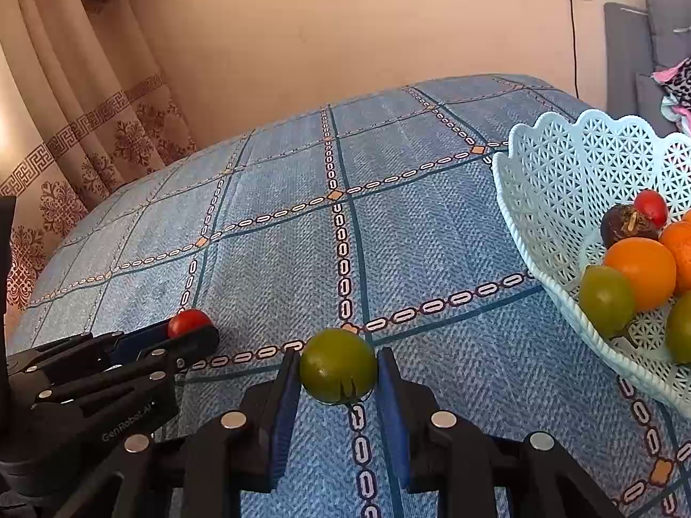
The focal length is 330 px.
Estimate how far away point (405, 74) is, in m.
0.950
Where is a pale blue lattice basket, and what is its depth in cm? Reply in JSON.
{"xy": [561, 174], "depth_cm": 16.6}
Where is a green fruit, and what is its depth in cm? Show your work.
Pixel: (336, 364)
Endpoints: (338, 328), (338, 403)
Span in the image = 403 - 328 = 75 px
True span ≈ 2.7 cm
Distance = focal length · true span / span in the image = 330 · 2.7 / 75 = 11.9 cm
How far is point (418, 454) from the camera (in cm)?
6.8
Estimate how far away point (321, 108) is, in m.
0.455
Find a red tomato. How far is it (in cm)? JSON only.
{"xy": [189, 320], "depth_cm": 18.0}
